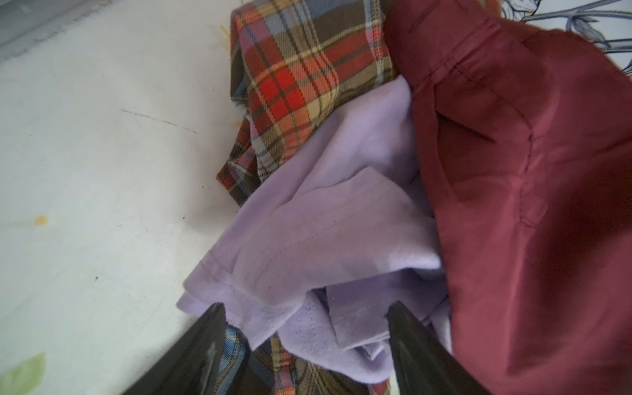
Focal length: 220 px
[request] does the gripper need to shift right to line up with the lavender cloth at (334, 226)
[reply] Yes
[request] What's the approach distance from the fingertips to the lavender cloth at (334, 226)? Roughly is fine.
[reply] Around 0.02 meters
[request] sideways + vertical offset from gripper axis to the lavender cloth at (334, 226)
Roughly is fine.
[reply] Right by 0.01 meters, up by 0.03 meters
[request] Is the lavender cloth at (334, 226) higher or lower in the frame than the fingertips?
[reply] Higher
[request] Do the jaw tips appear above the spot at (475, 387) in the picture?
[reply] Yes
